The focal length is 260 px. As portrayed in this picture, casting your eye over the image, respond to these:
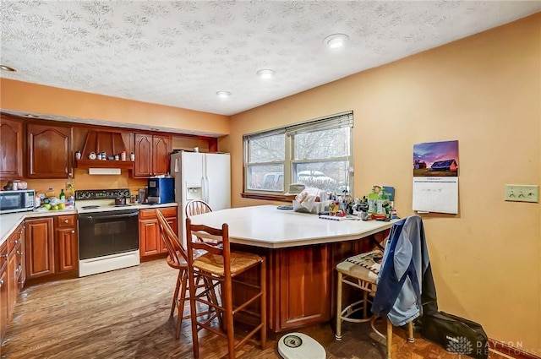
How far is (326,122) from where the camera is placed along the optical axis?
3.16m

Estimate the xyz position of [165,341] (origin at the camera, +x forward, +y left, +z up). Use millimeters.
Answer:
(2068, 837, -1291)

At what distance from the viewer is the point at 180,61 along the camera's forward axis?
2518 millimetres

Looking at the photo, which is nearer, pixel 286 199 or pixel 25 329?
pixel 25 329

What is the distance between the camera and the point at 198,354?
1.88 meters

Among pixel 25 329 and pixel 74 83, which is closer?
pixel 25 329

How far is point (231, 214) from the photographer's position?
2729 millimetres

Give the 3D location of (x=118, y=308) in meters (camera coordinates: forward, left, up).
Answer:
(2.61, 1.52, -1.30)

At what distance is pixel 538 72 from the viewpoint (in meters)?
1.77

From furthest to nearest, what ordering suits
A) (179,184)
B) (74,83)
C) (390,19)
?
1. (179,184)
2. (74,83)
3. (390,19)

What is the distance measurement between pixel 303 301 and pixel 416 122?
1.87 metres

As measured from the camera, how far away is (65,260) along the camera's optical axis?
132 inches

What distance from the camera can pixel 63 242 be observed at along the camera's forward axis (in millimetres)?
3355

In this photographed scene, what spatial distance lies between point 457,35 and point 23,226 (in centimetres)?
475

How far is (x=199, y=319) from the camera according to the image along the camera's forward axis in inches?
94.5

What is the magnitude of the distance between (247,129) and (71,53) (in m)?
2.49

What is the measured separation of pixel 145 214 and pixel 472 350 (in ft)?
13.3

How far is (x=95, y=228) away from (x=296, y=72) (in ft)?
10.8

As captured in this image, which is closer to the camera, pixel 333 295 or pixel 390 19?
pixel 390 19

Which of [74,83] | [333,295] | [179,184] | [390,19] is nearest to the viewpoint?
[390,19]

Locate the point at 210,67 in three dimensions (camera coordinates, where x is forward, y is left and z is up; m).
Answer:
(2.65, 0.61, 1.15)

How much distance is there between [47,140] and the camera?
138 inches

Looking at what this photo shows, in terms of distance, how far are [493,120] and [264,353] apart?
244 cm
